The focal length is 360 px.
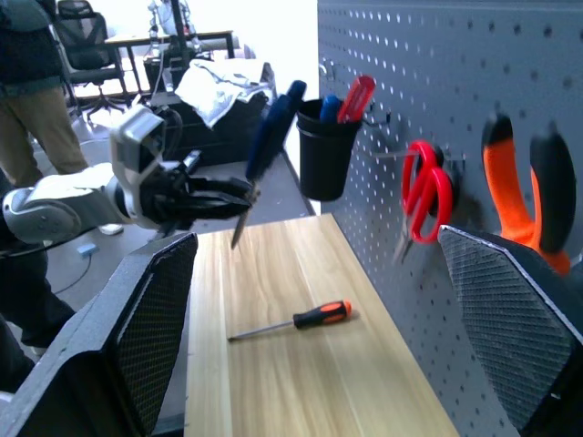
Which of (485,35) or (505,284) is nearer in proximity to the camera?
(505,284)

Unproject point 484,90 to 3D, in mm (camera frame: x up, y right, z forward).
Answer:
(91, 145, 260)

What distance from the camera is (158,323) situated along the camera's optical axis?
0.07m

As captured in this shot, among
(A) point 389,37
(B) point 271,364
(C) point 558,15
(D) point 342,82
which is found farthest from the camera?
(D) point 342,82

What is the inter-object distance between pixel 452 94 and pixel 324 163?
0.17 m

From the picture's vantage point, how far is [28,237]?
40.2 centimetres

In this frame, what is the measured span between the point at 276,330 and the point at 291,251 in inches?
7.18

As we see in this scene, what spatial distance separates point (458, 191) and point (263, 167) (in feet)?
0.65

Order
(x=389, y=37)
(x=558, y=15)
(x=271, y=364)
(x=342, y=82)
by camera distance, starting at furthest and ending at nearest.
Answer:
(x=342, y=82) → (x=271, y=364) → (x=389, y=37) → (x=558, y=15)

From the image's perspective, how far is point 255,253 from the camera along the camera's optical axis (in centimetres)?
64.9

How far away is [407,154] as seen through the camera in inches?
12.65

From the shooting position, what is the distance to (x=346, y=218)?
0.67 m

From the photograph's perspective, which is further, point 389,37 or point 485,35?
point 389,37

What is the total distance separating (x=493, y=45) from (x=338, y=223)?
50.3 centimetres

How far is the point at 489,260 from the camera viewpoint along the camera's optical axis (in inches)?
3.16

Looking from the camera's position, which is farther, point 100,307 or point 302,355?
point 302,355

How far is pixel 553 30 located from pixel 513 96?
4.3cm

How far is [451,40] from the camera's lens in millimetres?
284

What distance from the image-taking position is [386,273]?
1.652ft

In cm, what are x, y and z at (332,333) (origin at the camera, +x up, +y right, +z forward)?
(-16.1, 6.3, 48.6)

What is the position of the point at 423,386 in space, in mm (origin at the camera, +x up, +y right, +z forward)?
(-199, 160, 413)

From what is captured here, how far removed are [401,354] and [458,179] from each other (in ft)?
0.82

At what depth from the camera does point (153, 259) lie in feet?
0.25
